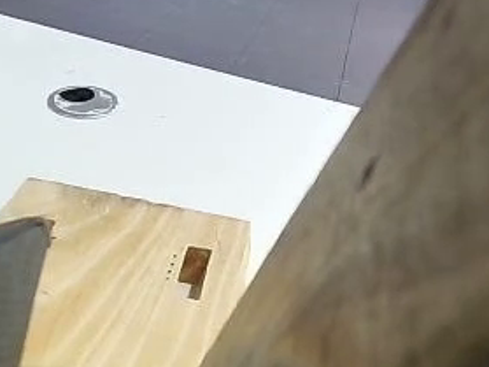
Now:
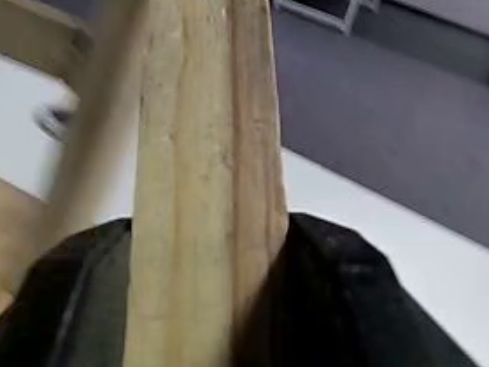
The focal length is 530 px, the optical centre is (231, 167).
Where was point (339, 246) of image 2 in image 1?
on the gripper
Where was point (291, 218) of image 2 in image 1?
on the gripper
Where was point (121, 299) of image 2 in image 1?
on the gripper
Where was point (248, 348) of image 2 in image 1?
moved
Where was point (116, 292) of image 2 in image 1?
on the gripper
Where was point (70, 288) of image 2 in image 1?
on the gripper
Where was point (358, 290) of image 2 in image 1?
on the gripper
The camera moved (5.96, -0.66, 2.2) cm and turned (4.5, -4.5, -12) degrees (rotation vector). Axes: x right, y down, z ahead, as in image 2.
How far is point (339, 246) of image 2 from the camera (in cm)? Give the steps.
Same point in image 1: it moves with the camera, so can't triangulate
Depth ≈ 7.9 cm
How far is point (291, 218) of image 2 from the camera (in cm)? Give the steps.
Same point in image 1: it moves with the camera, so can't triangulate
Depth ≈ 9.8 cm
